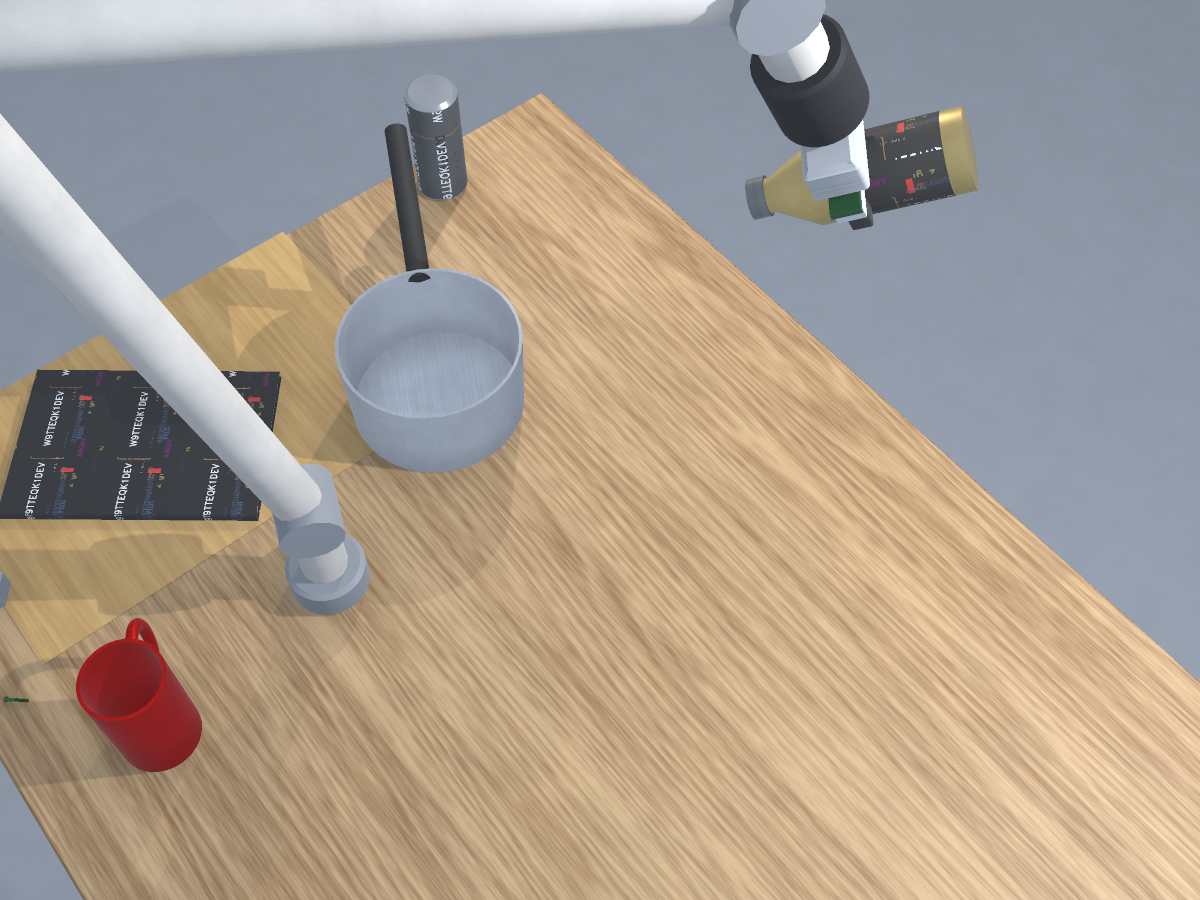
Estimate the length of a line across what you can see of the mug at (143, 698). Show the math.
Actual size ≈ 6.7 cm
Edge pixels: (97, 725), (177, 679)
Size in the image = √((177 − 97)² + (725 − 679)²) = 92 px
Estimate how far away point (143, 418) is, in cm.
129.1
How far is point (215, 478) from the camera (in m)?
1.25
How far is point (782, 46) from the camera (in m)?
0.77
